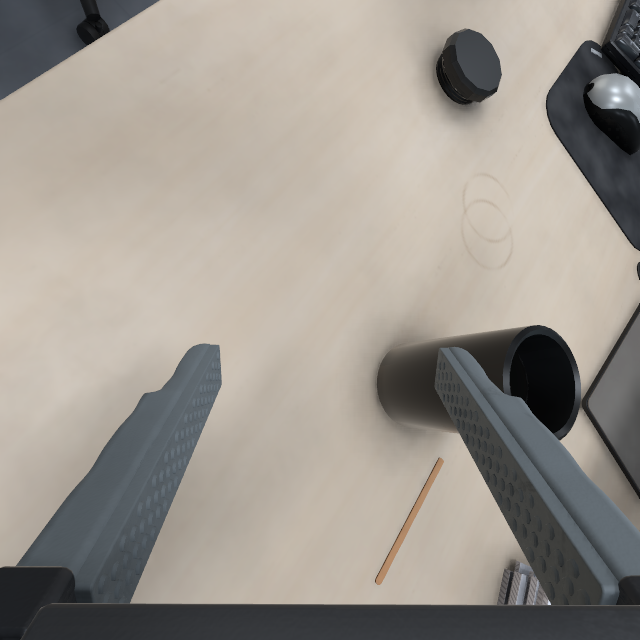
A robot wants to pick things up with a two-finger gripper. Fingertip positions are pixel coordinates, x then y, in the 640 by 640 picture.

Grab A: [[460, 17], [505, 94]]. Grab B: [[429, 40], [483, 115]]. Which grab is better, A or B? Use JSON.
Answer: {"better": "B", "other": "misses"}

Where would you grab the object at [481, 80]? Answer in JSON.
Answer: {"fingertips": [[435, 35], [485, 113]]}

